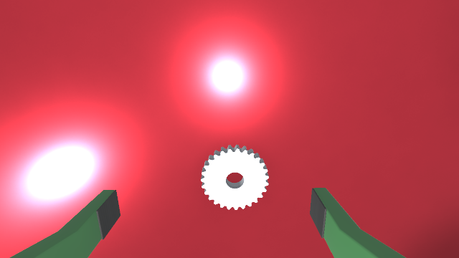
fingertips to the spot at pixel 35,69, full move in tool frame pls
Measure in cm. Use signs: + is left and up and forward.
(+10.9, +6.2, +4.3)
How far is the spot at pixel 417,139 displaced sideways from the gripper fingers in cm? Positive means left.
-13.2
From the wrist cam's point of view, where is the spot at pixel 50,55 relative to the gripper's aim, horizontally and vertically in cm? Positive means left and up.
(+9.8, +7.0)
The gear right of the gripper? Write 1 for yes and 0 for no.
1
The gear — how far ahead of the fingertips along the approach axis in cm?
3.8
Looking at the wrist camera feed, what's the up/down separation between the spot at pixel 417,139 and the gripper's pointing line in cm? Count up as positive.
+1.7
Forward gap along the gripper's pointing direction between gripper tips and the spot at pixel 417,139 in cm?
4.9
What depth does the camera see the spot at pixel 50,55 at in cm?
14.1
